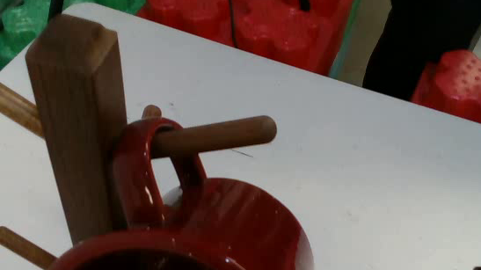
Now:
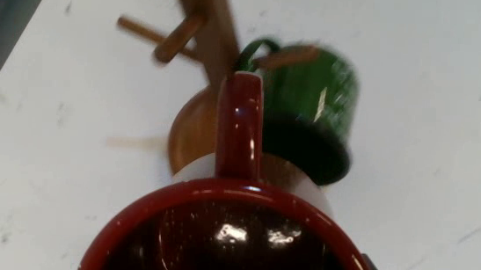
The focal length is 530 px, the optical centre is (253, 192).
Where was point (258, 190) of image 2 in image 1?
moved
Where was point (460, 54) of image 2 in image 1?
out of view
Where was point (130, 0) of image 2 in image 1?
[26, 165]
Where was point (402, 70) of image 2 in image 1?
out of view
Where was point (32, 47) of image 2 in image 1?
out of view
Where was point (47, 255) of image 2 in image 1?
out of view
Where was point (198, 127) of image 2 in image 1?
out of view
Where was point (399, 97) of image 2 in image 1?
out of view
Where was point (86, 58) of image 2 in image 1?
out of view
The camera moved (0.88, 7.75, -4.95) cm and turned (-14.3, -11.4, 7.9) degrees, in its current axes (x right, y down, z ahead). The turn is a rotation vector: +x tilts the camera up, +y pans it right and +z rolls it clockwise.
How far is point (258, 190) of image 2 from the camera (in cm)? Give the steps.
Same point in image 1: it moved, so can't triangulate
Estimated depth ≈ 14.0 cm
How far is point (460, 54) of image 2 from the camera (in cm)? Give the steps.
Same point in image 1: out of view, so can't triangulate
Estimated depth ≈ 51.1 cm
